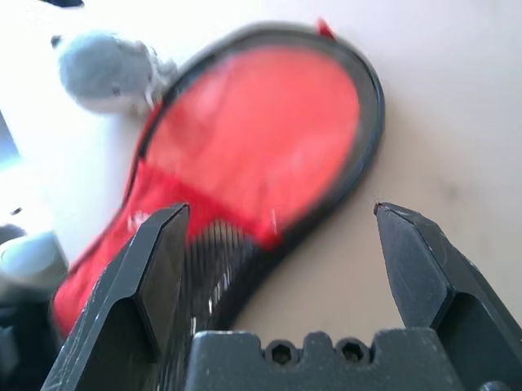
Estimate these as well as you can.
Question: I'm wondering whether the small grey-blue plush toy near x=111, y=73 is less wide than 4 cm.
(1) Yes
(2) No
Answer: (2) No

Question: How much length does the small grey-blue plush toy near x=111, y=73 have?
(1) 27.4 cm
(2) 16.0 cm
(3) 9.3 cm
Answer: (3) 9.3 cm

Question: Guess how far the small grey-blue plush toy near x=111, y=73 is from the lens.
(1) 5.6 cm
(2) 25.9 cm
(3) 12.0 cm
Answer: (2) 25.9 cm

